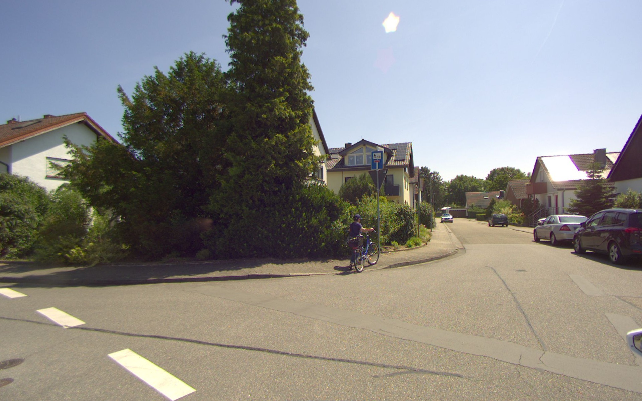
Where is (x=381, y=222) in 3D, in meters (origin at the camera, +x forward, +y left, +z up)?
(13.74, -2.43, -0.76)

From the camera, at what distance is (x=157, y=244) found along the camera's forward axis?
32.7 ft

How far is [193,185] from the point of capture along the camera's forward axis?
11410 mm

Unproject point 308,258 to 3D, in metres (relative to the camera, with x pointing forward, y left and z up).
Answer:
(10.08, 0.47, -1.63)

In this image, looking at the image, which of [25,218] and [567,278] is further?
[25,218]

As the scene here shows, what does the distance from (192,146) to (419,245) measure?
971 cm

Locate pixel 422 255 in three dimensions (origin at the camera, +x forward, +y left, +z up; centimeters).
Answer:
(1093, -328, -168)

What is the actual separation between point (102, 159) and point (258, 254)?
640cm

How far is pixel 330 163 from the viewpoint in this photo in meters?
39.0

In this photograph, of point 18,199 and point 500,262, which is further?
point 18,199

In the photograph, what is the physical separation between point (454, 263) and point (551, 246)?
6.98 meters

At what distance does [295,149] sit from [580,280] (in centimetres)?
776

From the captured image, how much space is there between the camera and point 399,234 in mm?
15332

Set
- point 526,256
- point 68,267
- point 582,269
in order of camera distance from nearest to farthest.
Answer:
point 582,269, point 68,267, point 526,256

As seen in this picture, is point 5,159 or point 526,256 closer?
point 526,256

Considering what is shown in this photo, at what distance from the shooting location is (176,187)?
1206 centimetres

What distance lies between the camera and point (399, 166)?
121 feet

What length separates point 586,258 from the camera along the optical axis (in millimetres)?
10429

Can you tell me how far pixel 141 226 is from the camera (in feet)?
33.0

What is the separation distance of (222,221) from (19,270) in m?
5.45

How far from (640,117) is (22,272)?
28483 mm

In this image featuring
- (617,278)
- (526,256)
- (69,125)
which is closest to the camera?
(617,278)

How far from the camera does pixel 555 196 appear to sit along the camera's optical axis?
109 ft
